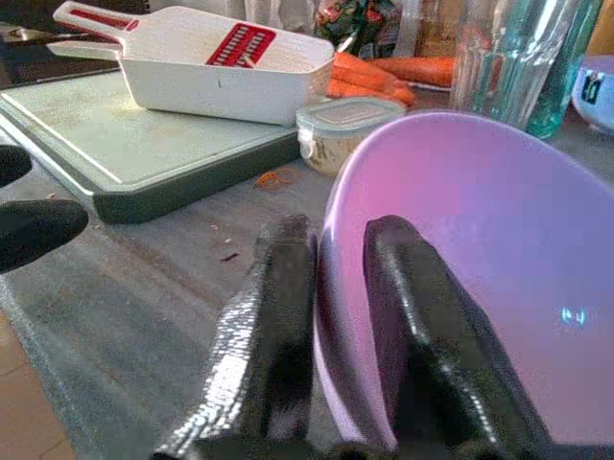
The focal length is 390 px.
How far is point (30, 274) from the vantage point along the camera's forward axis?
212 millimetres

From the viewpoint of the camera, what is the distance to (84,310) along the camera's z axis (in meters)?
0.189

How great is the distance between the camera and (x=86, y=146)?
1.046 ft

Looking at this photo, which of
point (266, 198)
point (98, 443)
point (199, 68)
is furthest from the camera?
point (199, 68)

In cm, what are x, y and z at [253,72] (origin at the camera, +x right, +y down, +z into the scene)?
(-4.4, -13.1, 32.7)

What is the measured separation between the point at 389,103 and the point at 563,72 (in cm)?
16.0

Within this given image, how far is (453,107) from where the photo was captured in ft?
1.083

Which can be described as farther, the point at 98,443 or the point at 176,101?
the point at 176,101

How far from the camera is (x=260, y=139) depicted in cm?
33.1

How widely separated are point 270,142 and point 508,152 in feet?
0.681

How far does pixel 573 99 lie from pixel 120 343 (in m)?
0.471

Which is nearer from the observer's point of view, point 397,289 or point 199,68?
point 397,289

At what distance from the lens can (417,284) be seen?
0.067 m

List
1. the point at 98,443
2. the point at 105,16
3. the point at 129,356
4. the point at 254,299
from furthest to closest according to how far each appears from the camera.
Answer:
the point at 105,16, the point at 129,356, the point at 98,443, the point at 254,299

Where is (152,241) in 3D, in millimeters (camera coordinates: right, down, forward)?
(-94, 9, 238)

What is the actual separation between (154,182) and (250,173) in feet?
0.255

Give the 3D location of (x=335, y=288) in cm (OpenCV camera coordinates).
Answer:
(0.6, 1.2, 7.8)

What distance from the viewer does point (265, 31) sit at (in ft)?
1.283

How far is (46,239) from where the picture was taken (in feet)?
0.529

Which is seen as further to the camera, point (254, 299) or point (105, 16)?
point (105, 16)

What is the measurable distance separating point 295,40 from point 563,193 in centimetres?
30.8

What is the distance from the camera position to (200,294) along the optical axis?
19.8 centimetres

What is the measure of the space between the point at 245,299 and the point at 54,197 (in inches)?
11.08
